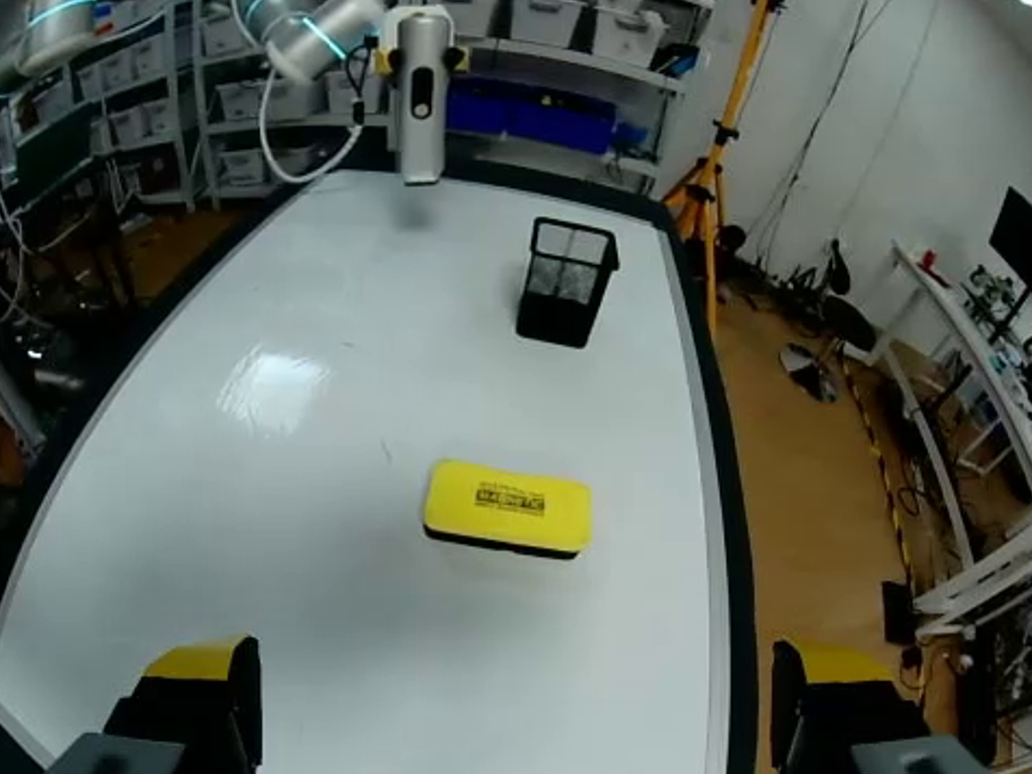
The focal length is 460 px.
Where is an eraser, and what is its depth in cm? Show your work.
Pixel: (506, 510)
Opposite edges: (425, 495), (589, 523)
Span in the image = √((589 − 425)² + (523 − 495)²) = 166 px
Real span ≈ 11.1 cm
Distance = focal length × real span / span in the image = 460 × 11.1 / 166 = 30.8 cm
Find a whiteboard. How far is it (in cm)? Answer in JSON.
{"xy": [313, 462], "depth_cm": 32.2}
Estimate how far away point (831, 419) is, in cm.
171.4
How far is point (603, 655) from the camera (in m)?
0.270
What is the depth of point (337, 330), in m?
0.408
